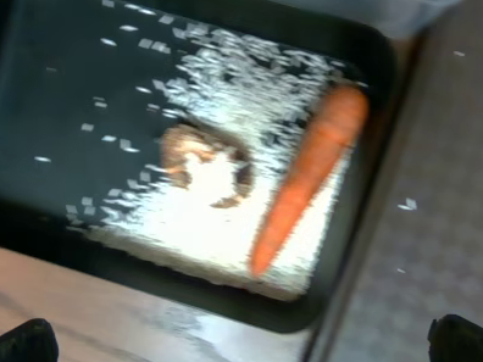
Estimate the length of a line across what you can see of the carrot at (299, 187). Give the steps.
Actual size ~ 13.0 cm
Opposite edges: (251, 272), (356, 89)
Size in the image = sqrt((356 - 251)**2 + (272 - 89)**2) = 211 px
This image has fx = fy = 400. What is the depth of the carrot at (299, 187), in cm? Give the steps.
Distance from the camera = focal length * actual size / size in the image = 400 * 13.0 / 211 = 24.6 cm
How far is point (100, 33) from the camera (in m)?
0.271
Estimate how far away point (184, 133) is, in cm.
24.8
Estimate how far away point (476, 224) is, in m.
0.261
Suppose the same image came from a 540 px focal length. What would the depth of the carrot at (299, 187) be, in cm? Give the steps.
Distance from the camera = focal length * actual size / size in the image = 540 * 13.0 / 211 = 33.3 cm
